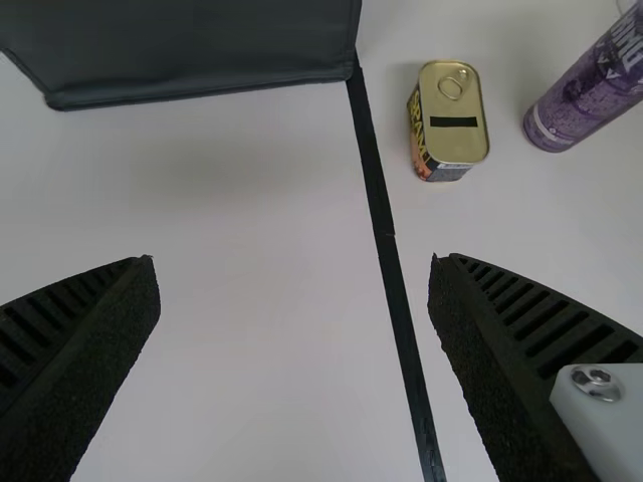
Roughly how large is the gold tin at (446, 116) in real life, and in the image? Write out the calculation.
Actual size ≈ 10.7 cm
Opposite edges: (441, 61), (453, 180)
Size in the image = √((453 - 441)² + (180 - 61)²) = 120 px
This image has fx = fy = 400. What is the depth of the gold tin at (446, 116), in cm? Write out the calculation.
Depth = focal length · actual size / size in the image = 400 · 10.7 / 120 = 35.7 cm
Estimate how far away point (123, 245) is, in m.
0.351
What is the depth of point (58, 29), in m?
0.299
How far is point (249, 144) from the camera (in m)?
0.378
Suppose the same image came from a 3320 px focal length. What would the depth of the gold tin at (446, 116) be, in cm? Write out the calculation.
Depth = focal length · actual size / size in the image = 3320 · 10.7 / 120 = 296.0 cm
